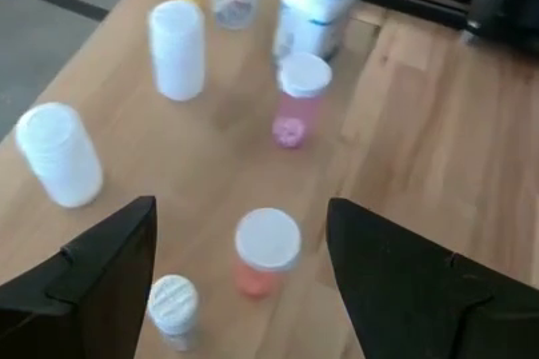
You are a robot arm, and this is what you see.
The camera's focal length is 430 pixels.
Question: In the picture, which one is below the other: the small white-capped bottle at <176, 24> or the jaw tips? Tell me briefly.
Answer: The jaw tips appear below the small white-capped bottle at <176, 24> in the picture.

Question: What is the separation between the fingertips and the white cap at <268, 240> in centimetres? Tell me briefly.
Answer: Looks like 7.5cm.

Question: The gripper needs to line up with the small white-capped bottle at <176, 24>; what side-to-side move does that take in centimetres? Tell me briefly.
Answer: 3.1cm to the left, more or less.

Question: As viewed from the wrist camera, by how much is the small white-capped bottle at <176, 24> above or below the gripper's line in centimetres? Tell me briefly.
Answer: 3.5cm up in the wrist view.

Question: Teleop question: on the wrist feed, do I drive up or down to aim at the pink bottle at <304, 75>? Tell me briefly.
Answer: Up, in the camera frame.

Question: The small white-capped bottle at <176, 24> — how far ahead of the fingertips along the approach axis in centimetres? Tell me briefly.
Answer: 16.6cm ahead.

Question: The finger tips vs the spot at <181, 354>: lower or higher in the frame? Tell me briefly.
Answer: In the frame, the finger tips appear higher than the spot at <181, 354>.

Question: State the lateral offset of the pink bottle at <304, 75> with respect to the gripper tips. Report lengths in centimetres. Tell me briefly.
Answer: About 3.9cm to the right.

